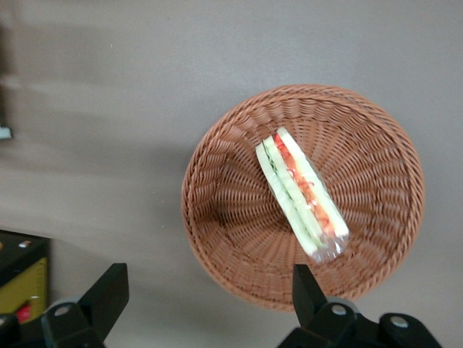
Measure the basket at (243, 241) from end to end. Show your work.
Real span ≈ 29.0 cm
Edges: (183, 216), (422, 174)
Span in pixels = √((422 − 183)² + (216 − 174)²) = 243 px
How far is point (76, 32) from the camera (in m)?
0.363
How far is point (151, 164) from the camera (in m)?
0.397
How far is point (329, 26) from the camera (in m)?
0.349
